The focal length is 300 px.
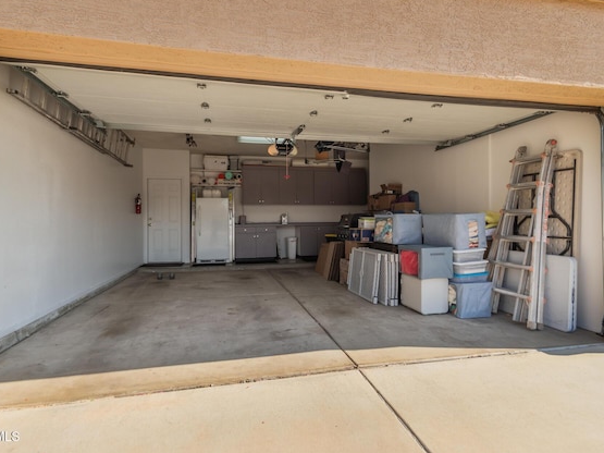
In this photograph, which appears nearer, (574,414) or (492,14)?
(574,414)

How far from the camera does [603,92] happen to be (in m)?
2.45

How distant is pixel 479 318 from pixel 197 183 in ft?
21.6

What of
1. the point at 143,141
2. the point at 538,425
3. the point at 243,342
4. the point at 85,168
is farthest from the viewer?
the point at 143,141

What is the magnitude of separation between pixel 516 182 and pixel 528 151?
16.5 inches

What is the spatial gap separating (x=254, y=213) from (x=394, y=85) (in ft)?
20.3

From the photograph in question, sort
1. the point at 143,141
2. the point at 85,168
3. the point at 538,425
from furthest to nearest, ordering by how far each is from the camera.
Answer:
the point at 143,141
the point at 85,168
the point at 538,425

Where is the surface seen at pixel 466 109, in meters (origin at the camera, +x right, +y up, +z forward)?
(1.80, 1.29, 3.33)

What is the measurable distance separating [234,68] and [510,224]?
360 cm

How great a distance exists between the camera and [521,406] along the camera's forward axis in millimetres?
1780

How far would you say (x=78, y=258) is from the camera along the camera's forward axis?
12.2 ft

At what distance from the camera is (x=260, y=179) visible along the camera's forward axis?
776 centimetres

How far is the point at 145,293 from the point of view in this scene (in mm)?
4407

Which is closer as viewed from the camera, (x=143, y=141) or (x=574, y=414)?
(x=574, y=414)

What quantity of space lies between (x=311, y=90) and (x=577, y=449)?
2678 millimetres

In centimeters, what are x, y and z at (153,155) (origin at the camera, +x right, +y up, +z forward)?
(-366, 175, 713)

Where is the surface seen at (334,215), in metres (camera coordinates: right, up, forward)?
(0.91, 0.33, 8.50)

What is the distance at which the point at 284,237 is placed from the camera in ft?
26.5

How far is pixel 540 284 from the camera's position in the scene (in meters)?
3.17

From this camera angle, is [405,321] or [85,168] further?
[85,168]

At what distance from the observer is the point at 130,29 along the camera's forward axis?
160cm

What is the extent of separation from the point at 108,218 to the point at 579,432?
570 centimetres

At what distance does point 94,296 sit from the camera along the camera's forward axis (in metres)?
4.10
